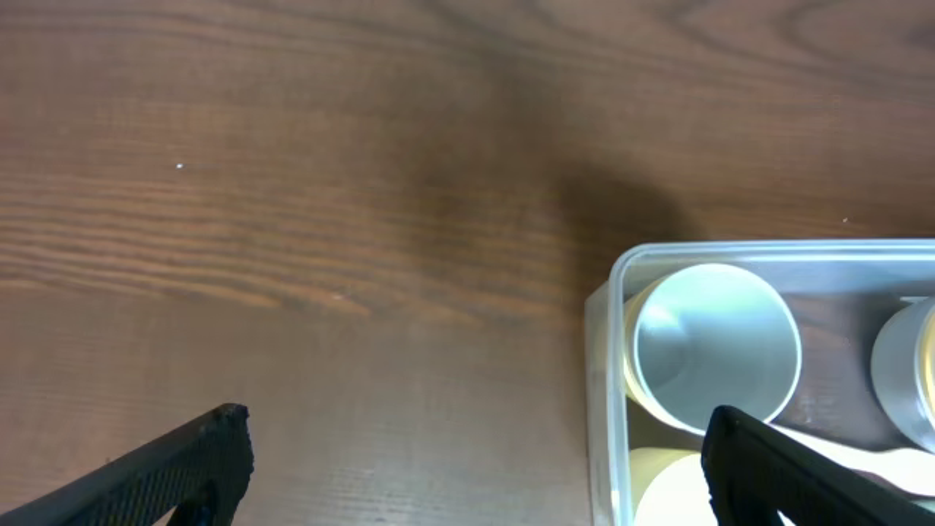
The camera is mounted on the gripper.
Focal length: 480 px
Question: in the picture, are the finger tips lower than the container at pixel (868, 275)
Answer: Yes.

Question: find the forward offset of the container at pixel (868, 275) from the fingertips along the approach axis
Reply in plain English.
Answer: Looking down the gripper's axis, the fingertips are behind the container at pixel (868, 275) by 17.8 centimeters.

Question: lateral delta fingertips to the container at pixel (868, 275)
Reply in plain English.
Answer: To line the gripper up with the container at pixel (868, 275), it needs to move 23.6 centimeters right.

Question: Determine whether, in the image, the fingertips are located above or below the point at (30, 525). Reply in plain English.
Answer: In the image, the fingertips are above the point at (30, 525).

